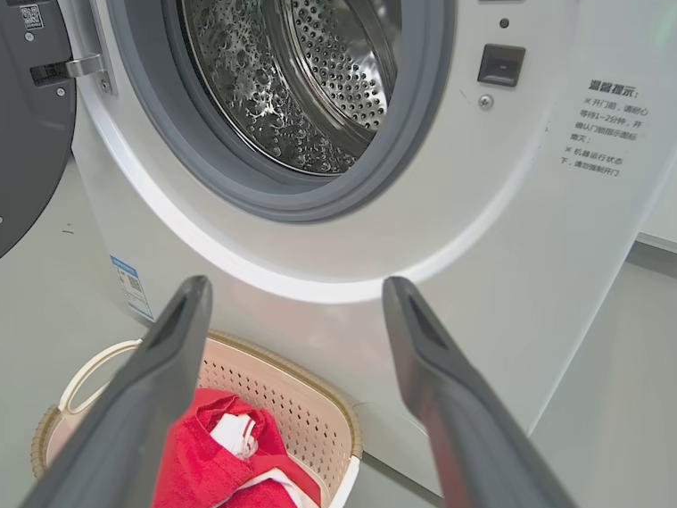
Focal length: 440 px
Query: how far away is pixel (383, 416) from pixel (116, 80)
In cm, please.
Result: approx. 42.8cm
Query: Distance of pixel (36, 373) from the lens in cm?
Result: approx. 57.9cm
Query: How far off is pixel (518, 235) from whoever took this picture in cm?
Result: approx. 28.1cm
Query: Let me know the depth of pixel (116, 80). In cm, please.
Result: approx. 41.9cm
Query: Pixel (74, 319) is how far from pixel (274, 277) in cm?
Result: approx. 45.9cm
